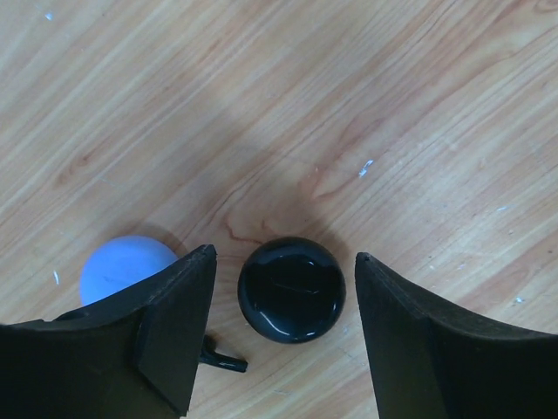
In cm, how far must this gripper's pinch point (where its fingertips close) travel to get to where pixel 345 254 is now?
3.4

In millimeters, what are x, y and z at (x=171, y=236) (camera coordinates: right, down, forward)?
(-56, 12, 168)

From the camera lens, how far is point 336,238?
6.44 inches

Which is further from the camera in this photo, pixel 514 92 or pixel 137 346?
pixel 514 92

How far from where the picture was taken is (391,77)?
152mm

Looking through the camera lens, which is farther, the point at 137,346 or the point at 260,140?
the point at 260,140

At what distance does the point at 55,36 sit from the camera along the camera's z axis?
0.158 m

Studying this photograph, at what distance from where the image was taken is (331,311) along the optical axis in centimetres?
14.9

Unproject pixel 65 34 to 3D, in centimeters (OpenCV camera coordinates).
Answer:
(-10.2, -8.3, 15.7)

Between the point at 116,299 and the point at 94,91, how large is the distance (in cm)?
11.9

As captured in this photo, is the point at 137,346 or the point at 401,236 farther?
the point at 401,236

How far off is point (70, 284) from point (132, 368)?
0.129 m

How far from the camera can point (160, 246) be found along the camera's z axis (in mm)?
156

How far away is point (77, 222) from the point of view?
170mm

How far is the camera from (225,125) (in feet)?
0.522

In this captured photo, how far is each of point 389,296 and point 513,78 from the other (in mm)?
123

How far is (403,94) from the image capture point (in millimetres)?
153

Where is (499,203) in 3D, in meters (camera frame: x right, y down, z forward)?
(0.100, -0.004, 0.157)

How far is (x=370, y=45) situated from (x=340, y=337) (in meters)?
0.138

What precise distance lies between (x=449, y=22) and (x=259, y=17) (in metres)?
0.084

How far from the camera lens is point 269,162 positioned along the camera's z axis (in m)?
0.160

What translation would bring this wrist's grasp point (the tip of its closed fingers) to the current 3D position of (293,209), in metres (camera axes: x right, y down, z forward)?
(0.005, -0.020, 0.013)

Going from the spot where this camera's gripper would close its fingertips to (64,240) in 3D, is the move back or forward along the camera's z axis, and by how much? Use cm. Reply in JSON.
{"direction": "forward", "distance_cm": 2.2}

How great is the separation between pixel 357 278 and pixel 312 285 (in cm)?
1.9

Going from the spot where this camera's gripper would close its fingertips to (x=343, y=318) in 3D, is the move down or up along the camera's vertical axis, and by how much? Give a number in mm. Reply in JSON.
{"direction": "down", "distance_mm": 34}
